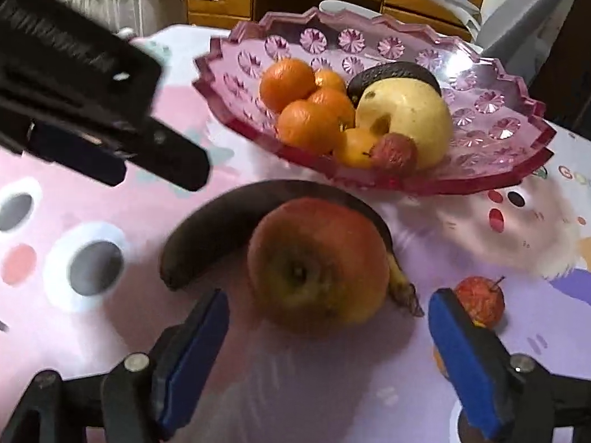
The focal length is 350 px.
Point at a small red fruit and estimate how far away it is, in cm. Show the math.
Pixel: (395, 152)
Edges: (374, 145), (416, 163)
Apparent span = √((416 − 374)² + (163 − 145)²) = 46 px
True span ≈ 2.6 cm
Distance from the camera = focal length × true span ÷ apparent span = 350 × 2.6 ÷ 46 = 19.8 cm
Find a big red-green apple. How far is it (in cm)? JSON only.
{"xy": [319, 262], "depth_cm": 14.0}
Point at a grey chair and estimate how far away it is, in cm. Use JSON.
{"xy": [542, 0], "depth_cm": 37.8}
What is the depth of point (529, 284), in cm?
20.6
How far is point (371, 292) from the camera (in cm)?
14.5
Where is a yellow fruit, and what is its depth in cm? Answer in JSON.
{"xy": [412, 121], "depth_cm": 21.1}
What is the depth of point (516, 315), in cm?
18.9
